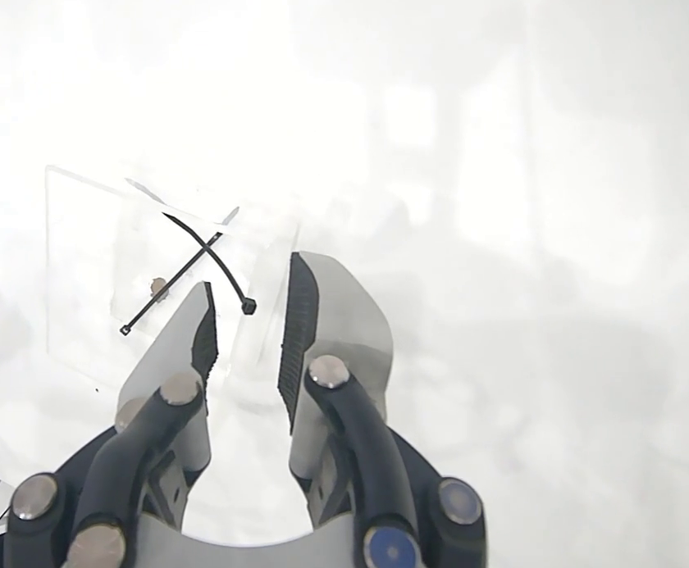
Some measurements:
### Give me the direct distance from the surface at (225, 452) to the surface at (424, 2).
a: 0.234 m
b: 0.469 m
a

### Compute the depth of the surface at (432, 498) in camera coordinates.
a: 0.116 m
b: 0.073 m
b

### Depth reading at the surface at (225, 452)?
a: 0.320 m
b: 0.221 m
b

### Which one is closer up, the surface at (457, 60) or the surface at (75, 158)?
a: the surface at (457, 60)
b: the surface at (75, 158)
a

